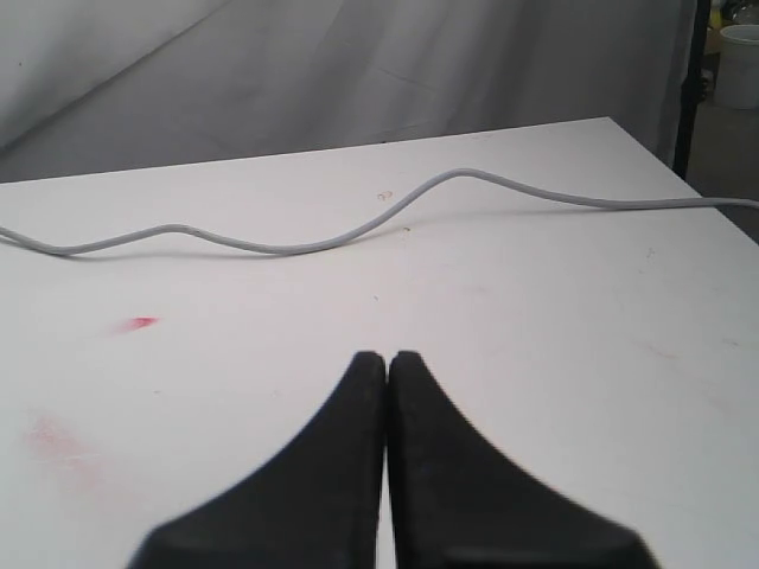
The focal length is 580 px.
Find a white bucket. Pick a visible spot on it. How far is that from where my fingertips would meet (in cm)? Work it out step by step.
Where the fingertips would meet: pixel (385, 425), depth ≈ 12.0 cm
White bucket: pixel (739, 62), depth ≈ 262.6 cm
Ahead = object depth − fingertip depth = 262.6 − 12.0 = 250.6 cm
Right of the fingertips ≈ 160.7 cm
Down from the fingertips ≈ -92.0 cm
Distance = √(ahead² + right² + down²) = √(250.6² + 160.7² + (-92.0)²) = 311.6 cm
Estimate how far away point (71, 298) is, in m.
0.470
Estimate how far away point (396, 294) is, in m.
0.443
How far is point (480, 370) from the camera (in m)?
0.371
